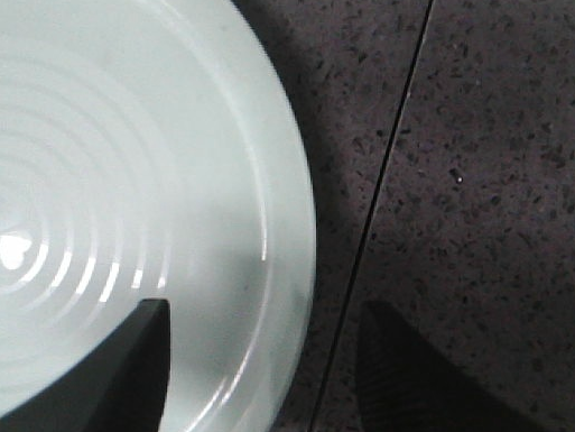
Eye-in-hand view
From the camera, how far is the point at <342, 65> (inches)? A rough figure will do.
6 in.
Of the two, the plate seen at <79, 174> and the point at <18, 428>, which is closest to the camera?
The point at <18, 428> is in front.
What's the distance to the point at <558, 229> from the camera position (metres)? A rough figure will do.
Approximately 0.15 m.
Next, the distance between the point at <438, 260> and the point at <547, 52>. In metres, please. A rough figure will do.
0.06 m or so.
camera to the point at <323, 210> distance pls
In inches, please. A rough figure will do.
Roughly 6 in.
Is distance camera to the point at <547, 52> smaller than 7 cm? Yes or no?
no
